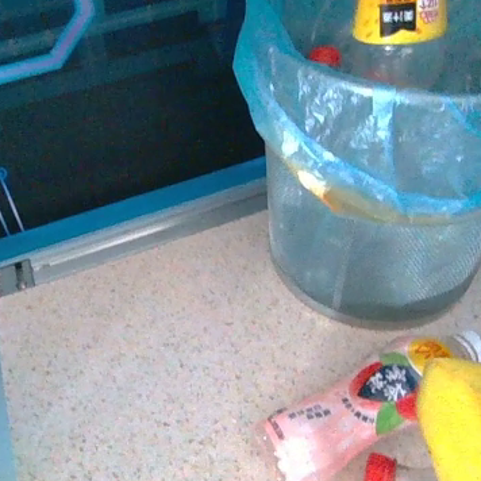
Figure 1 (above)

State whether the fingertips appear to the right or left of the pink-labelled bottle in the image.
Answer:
Left
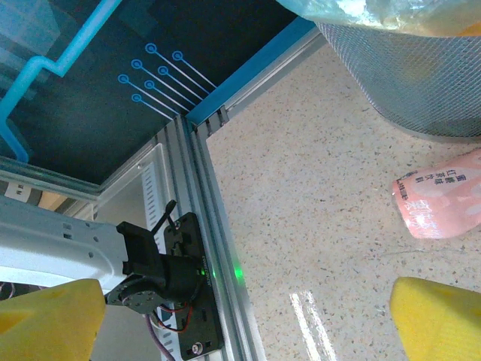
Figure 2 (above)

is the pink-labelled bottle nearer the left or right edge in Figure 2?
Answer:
Right
